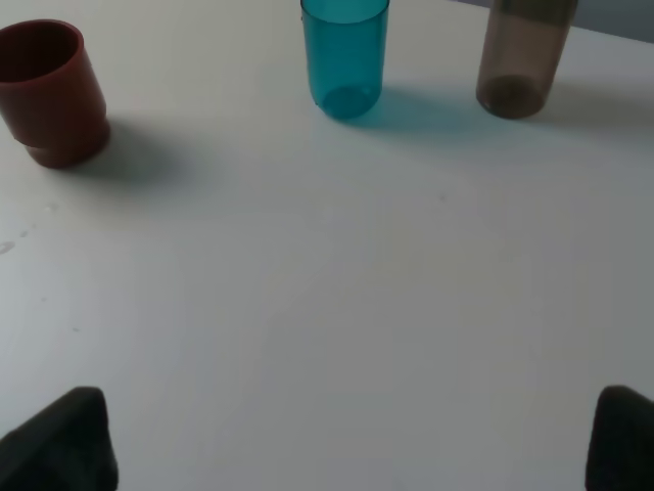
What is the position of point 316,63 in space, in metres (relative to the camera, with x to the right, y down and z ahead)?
(-0.009, -0.121, 0.413)

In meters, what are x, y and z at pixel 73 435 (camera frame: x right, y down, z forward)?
(-0.044, 0.032, 0.108)

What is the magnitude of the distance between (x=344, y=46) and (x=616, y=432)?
1.065ft

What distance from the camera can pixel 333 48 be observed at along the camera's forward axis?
39.5 centimetres

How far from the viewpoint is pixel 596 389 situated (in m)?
0.314

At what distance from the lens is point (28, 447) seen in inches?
3.76

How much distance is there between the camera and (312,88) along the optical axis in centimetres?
43.7

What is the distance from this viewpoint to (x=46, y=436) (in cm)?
9.9

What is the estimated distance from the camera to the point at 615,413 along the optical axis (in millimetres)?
113

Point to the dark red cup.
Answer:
[49, 92]

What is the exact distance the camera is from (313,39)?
39.6cm

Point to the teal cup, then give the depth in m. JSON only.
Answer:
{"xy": [345, 56], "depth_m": 0.400}

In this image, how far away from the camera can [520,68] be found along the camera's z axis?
1.337ft
